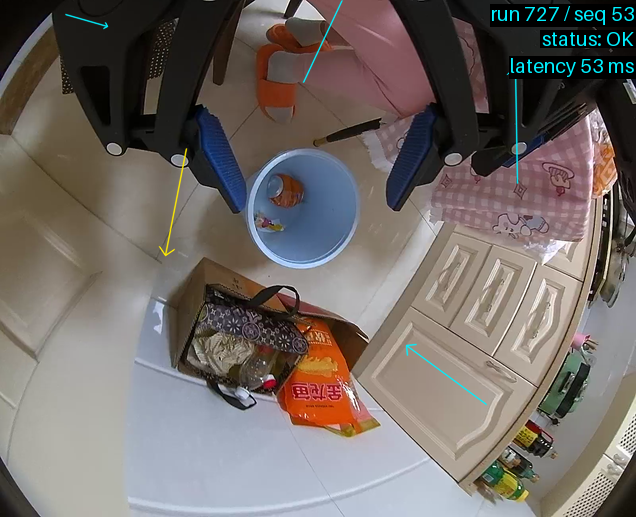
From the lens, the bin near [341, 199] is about 56.3cm away.
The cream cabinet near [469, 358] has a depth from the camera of 72.8cm.
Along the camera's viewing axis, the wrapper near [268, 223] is 68.7cm out.
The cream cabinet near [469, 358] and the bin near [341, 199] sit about 71.3cm from each other.
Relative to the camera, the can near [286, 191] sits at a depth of 66.1cm.
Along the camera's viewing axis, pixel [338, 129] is 70.0cm out.
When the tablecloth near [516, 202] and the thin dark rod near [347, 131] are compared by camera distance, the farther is the thin dark rod.
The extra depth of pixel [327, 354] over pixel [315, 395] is 10.4cm.
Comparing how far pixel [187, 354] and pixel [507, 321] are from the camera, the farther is pixel [507, 321].
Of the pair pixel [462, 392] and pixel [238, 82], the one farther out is pixel [462, 392].
